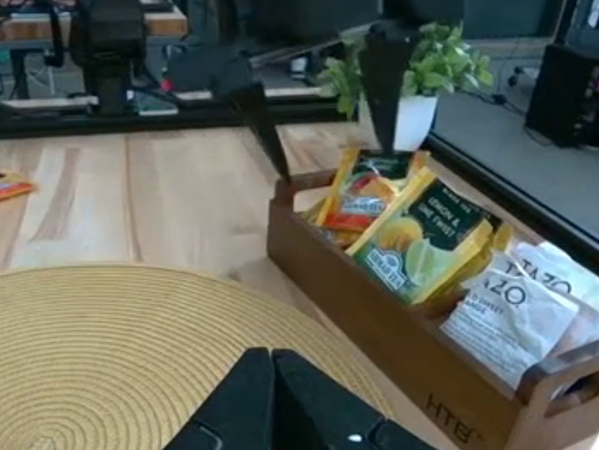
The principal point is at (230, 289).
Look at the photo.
**Question:** With axes x right, y down, z forward, give the vector in inches that goes from the camera to the white sachet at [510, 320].
**Answer:** [5.6, 0.7, 10.9]

